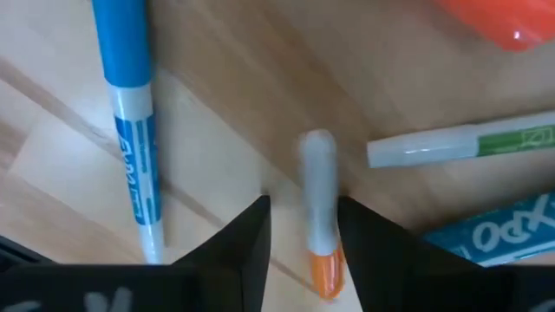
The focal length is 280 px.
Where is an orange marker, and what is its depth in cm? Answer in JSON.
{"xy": [318, 159], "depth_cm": 8.5}
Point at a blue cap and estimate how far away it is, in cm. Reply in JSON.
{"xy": [120, 14], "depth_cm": 6.1}
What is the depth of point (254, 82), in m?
0.073
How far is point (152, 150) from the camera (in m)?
0.086
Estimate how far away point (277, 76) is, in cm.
7.1
